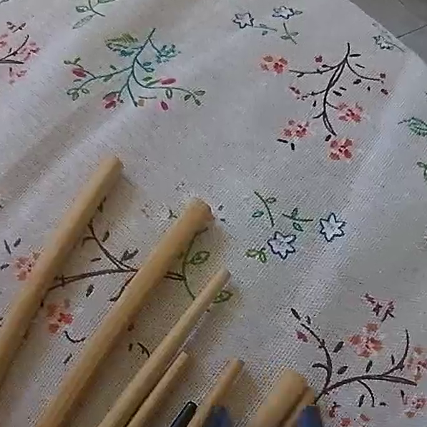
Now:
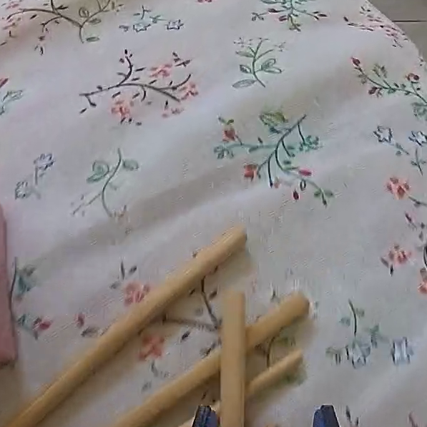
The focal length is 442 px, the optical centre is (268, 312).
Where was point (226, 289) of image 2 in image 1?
[117, 225]
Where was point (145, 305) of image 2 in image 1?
[38, 272]
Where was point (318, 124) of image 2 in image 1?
[170, 32]
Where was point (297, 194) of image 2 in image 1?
[166, 103]
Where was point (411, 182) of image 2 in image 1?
[287, 55]
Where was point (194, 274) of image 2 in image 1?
[77, 221]
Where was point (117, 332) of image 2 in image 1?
[19, 312]
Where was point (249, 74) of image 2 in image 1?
[87, 11]
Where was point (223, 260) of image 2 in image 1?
[104, 196]
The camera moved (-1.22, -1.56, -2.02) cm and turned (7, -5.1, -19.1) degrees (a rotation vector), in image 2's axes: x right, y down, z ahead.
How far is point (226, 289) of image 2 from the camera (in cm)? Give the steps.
Same point in image 1: (117, 225)
Lens distortion: too large to triangulate
Estimated depth ≈ 16.5 cm
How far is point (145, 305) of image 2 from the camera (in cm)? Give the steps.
Same point in image 1: (38, 272)
Lens distortion: too large to triangulate
Estimated depth ≈ 15.4 cm
